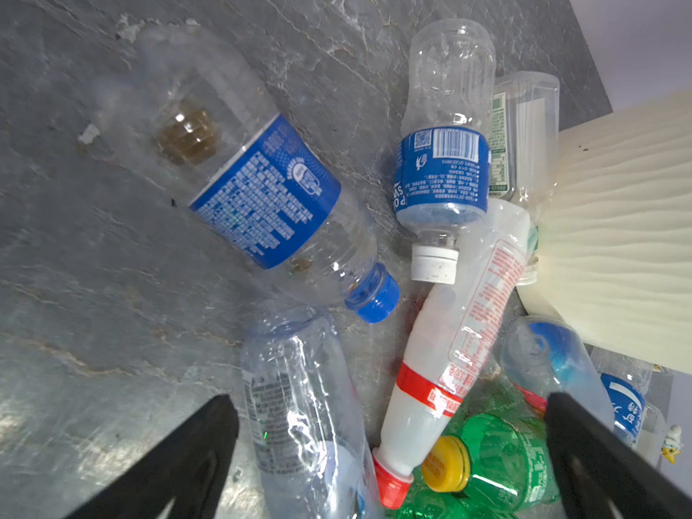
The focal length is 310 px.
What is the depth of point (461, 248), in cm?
22.5
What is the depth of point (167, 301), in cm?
15.5
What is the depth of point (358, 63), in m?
0.221
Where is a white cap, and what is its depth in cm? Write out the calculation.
Pixel: (435, 260)
Opposite edges: (412, 261), (456, 267)
Size in the image = sqrt((456 - 412)^2 + (267 - 261)^2) = 44 px
Real size: about 2.8 cm
Distance from the camera = focal length * real size / size in the image = 310 * 2.8 / 44 = 19.7 cm
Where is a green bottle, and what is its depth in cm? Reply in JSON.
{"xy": [491, 463], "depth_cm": 23.3}
